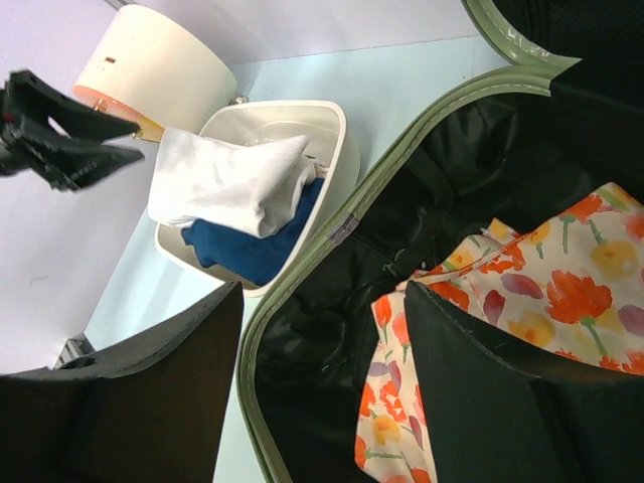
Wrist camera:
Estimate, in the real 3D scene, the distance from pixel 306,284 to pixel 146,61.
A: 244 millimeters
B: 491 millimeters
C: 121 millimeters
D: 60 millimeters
B
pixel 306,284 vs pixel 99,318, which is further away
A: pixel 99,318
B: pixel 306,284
A
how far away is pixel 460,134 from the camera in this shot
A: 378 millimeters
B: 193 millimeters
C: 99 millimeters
A
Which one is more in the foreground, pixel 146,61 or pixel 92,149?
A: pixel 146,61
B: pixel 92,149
B
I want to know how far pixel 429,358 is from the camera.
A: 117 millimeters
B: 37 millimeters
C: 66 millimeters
A
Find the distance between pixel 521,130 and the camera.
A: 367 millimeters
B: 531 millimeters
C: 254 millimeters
A
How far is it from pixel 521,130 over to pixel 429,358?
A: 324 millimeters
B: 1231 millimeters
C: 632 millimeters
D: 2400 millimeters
A
